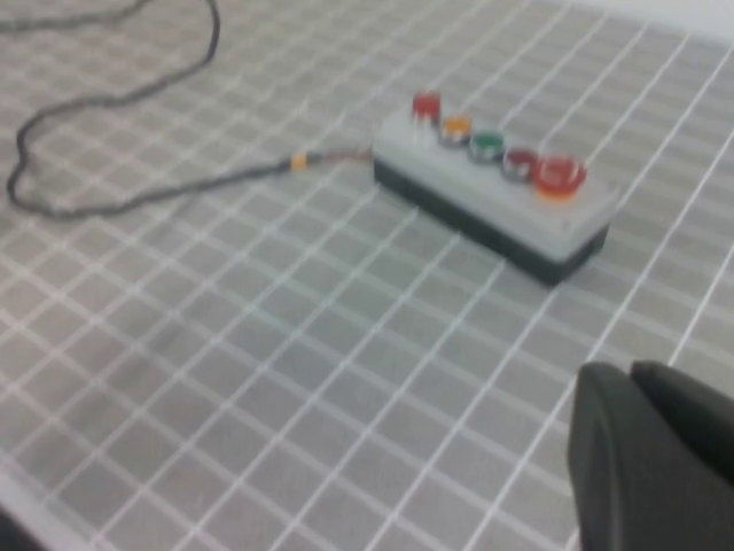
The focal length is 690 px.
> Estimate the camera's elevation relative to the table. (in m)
Roughly 0.421 m.
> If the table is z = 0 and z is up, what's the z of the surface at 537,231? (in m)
Roughly 0.051 m.
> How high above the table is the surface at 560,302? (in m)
Roughly 0.000 m.
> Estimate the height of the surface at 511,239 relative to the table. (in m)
Roughly 0.027 m.
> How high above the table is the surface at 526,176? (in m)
Roughly 0.072 m.
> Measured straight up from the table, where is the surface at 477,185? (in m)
Roughly 0.060 m.
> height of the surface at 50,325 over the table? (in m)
Roughly 0.000 m.
